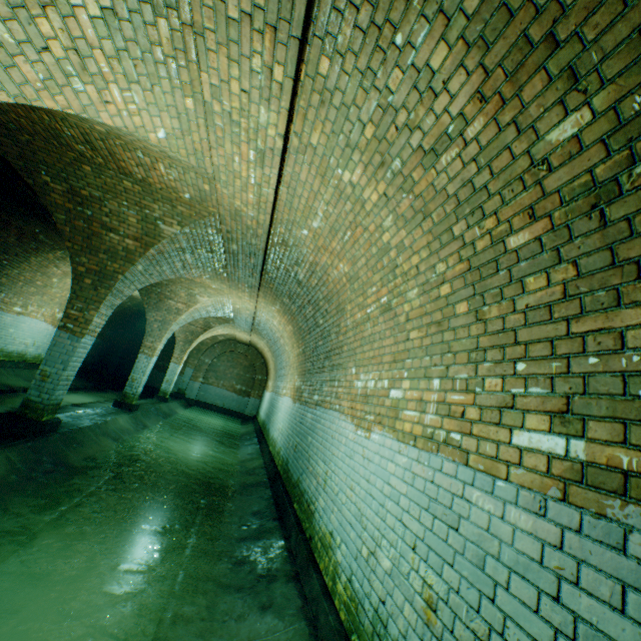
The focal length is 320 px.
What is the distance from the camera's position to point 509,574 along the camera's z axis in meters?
1.50

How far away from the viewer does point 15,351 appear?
11.7 metres

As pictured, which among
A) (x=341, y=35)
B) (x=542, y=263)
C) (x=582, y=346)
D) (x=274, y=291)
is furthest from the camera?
(x=274, y=291)

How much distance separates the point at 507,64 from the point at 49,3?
10.1 ft

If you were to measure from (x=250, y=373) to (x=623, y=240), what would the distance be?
2118 cm

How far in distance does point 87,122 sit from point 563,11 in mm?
4848

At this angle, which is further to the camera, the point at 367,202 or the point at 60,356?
the point at 60,356

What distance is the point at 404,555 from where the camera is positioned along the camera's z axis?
227 cm

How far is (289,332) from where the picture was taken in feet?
31.4

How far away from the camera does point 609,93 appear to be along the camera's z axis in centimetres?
134

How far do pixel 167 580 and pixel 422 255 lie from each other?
4547 mm

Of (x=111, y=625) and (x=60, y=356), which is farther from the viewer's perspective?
(x=60, y=356)

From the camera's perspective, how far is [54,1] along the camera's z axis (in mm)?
2264

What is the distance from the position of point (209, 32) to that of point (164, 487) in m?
7.15

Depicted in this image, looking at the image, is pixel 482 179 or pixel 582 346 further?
pixel 482 179

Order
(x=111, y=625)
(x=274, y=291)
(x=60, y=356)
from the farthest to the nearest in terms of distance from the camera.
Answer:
(x=274, y=291) → (x=60, y=356) → (x=111, y=625)

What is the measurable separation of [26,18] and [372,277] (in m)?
3.51

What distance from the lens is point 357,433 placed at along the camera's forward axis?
3.78 m

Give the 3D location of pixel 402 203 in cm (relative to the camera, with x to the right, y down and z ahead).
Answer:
(72, -103, 282)

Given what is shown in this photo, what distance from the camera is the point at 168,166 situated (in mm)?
4461

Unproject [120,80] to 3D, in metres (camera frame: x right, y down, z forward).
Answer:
(-1.82, -2.19, 2.92)

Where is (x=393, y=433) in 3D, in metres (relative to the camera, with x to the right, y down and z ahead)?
(0.67, 1.04, 2.96)

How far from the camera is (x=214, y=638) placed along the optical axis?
9.44 ft
